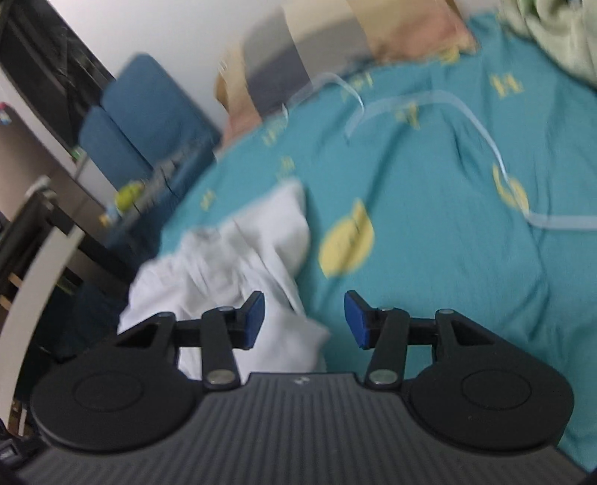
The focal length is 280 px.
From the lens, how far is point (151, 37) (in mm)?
787

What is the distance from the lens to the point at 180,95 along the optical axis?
38.58 inches

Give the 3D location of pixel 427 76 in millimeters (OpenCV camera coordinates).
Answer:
(210, -264, 383)

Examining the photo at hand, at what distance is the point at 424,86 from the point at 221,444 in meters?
0.474

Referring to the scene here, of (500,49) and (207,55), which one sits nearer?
(500,49)

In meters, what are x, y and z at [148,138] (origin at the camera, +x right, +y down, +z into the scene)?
(-0.699, -0.426, 1.065)

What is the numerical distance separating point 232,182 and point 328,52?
1.252 feet

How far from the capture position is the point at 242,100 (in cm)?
69.2

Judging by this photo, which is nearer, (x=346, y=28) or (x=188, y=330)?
(x=188, y=330)

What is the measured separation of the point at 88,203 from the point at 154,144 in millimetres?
930

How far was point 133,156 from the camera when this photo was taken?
109.7 centimetres

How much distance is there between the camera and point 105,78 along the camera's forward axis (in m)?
0.939

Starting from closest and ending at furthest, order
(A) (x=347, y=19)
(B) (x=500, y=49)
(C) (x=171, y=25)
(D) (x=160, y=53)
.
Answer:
(B) (x=500, y=49) < (A) (x=347, y=19) < (C) (x=171, y=25) < (D) (x=160, y=53)

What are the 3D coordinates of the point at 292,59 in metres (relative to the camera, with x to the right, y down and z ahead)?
(-0.026, -0.432, 0.596)

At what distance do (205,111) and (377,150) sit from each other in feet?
3.215

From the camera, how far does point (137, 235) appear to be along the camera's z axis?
92.3 centimetres

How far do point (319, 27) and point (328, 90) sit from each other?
0.658ft

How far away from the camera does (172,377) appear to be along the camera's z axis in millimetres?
54

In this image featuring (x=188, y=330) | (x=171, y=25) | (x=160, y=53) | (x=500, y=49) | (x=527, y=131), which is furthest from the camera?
(x=160, y=53)

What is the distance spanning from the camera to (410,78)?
40.4cm

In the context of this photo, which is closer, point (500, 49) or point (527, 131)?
point (527, 131)

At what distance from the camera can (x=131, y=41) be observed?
79.2 cm

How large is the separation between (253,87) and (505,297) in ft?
2.369
